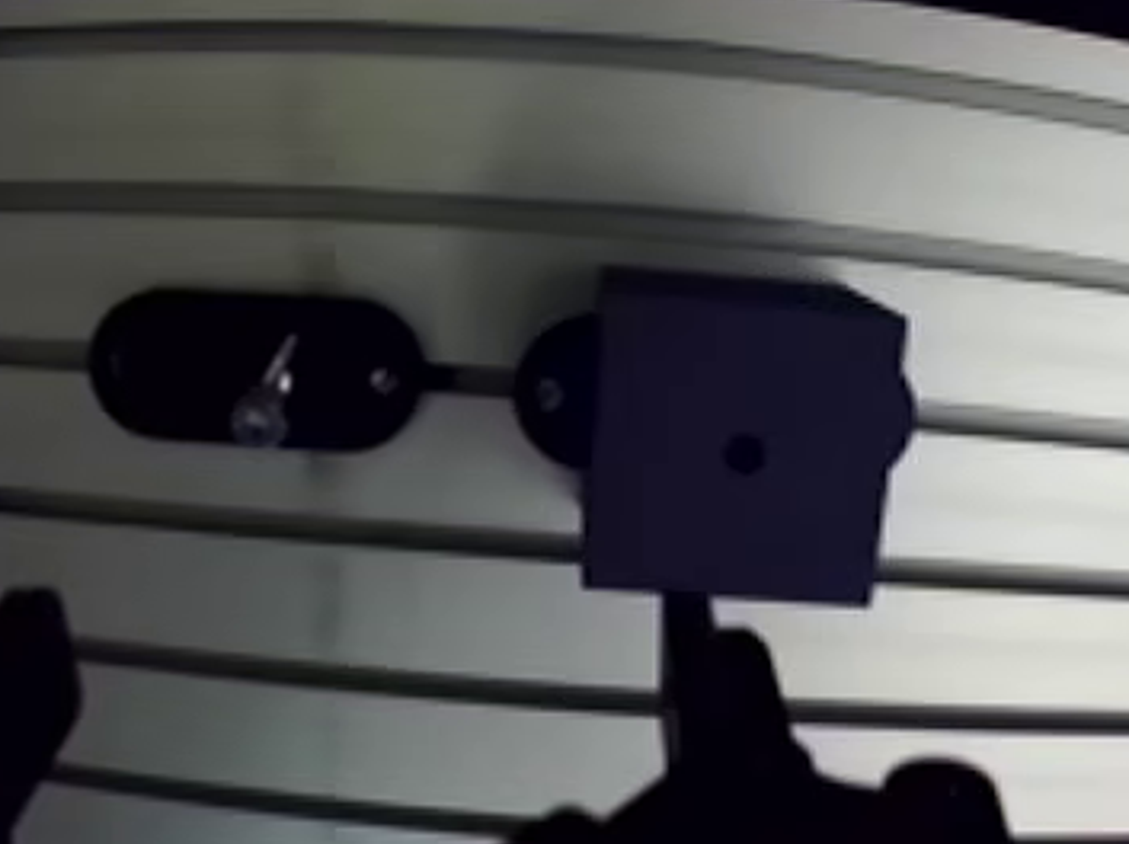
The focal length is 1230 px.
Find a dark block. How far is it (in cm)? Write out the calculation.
Position in the image: (753, 436)
Edges: (596, 427), (899, 449)
Span in the image = sqrt((899 - 596)^2 + (449 - 427)^2) = 304 px
True span ≈ 7.5 cm
Distance from the camera = focal length * true span / span in the image = 1230 * 7.5 / 304 = 30.3 cm
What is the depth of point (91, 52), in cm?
34.3
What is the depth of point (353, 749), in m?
0.397
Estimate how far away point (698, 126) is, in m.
0.346
